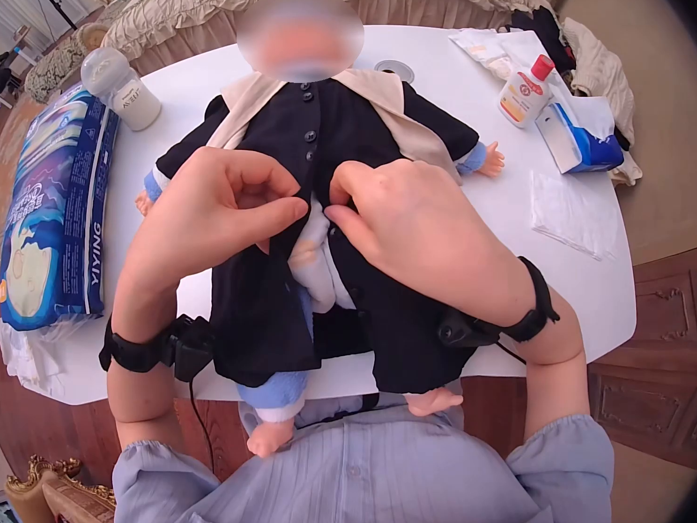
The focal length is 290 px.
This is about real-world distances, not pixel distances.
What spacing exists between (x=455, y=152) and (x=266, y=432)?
0.343m

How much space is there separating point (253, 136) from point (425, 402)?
306mm

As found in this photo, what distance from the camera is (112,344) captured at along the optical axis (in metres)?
0.148

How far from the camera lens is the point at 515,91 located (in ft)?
0.979

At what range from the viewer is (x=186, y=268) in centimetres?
14.1

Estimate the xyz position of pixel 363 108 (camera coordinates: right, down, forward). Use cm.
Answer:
(1.7, -13.9, 23.6)

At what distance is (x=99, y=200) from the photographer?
0.277 meters

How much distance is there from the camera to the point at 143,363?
161mm

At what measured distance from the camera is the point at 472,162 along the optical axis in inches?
11.62

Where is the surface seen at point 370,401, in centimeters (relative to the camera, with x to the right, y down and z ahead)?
(3.4, 18.9, 35.6)

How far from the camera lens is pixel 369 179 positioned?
6.10 inches

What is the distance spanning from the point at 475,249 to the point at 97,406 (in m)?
0.490

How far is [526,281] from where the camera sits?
175mm

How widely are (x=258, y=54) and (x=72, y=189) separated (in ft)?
0.926

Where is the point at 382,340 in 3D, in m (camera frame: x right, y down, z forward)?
(0.028, 0.064, 0.228)

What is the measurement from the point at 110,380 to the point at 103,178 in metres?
0.290

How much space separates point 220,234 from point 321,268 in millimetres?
90

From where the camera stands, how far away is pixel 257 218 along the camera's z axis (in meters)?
0.158
